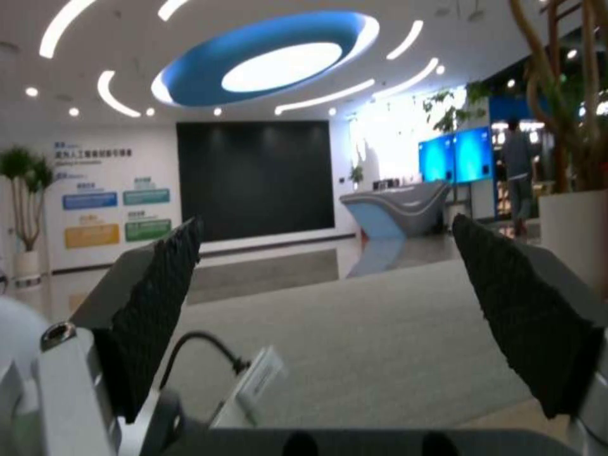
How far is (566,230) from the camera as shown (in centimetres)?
144.2

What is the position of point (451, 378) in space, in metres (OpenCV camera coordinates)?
(0.516, 0.399, 1.056)

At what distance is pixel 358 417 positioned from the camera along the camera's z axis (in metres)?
0.936

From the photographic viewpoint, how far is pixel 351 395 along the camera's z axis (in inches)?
41.37

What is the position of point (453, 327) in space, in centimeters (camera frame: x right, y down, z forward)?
(71.7, 36.2, 144.7)

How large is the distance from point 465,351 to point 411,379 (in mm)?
301

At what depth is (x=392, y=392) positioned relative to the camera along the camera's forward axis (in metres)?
1.030

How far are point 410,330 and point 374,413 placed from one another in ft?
2.114

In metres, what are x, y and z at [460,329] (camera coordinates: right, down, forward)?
(0.737, 0.362, 1.419)

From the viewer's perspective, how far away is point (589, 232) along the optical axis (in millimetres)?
1384

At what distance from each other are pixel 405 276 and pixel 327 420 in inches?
71.82

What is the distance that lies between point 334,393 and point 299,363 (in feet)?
0.919

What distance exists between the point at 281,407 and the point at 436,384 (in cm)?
53.6

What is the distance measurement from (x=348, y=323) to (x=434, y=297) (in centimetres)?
61.6

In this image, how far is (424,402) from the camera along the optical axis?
3.128 feet

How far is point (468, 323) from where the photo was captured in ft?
4.805

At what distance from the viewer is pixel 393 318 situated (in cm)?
169.0

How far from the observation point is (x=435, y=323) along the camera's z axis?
154.6cm
